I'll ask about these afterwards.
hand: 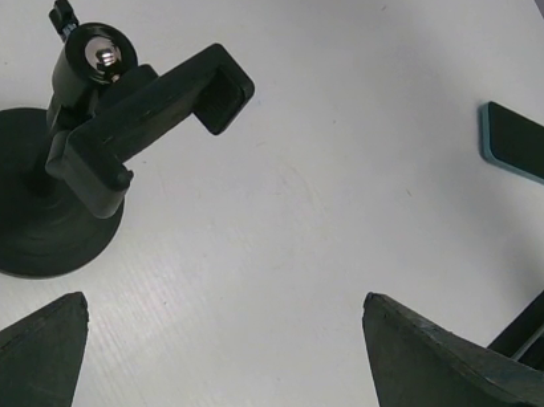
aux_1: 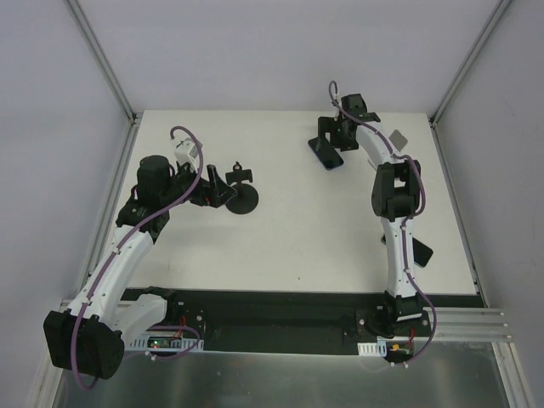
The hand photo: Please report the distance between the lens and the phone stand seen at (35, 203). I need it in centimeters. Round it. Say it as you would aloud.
Thirty-two centimetres.
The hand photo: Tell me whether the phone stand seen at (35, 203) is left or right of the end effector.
Left.
